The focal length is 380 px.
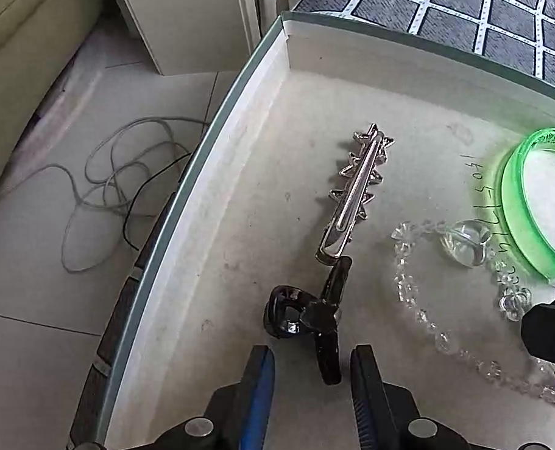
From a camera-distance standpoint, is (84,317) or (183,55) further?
(183,55)

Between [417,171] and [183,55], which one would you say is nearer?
[417,171]

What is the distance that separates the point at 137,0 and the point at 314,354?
2.820 ft

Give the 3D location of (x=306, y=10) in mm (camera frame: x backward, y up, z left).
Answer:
(-204, 132, -14)

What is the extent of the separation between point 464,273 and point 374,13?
16.0cm

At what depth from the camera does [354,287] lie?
135mm

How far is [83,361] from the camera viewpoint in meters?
0.701

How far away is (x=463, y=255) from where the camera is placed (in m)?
0.134

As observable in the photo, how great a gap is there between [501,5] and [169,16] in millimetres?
756

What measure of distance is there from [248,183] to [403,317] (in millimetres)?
83

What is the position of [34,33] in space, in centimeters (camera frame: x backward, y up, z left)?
(-64.1, 44.7, 55.9)

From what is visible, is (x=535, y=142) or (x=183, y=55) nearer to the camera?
(x=535, y=142)

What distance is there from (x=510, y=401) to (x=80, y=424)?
18.0 centimetres

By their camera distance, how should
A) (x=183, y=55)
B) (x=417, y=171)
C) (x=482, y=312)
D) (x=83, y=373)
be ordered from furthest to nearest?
(x=183, y=55) > (x=83, y=373) > (x=417, y=171) > (x=482, y=312)

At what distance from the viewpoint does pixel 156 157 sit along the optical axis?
0.847m

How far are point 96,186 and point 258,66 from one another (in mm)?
822

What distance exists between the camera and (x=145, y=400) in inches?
4.82

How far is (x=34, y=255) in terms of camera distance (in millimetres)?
801

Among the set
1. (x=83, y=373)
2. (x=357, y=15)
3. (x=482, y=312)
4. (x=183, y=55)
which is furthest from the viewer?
(x=183, y=55)

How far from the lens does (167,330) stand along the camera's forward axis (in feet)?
0.431

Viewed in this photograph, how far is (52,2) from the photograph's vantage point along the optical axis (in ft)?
2.134

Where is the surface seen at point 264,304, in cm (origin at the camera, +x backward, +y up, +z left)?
(-13.9, -3.0, 0.5)

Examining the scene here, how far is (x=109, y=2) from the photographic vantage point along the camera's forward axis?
92.0 centimetres
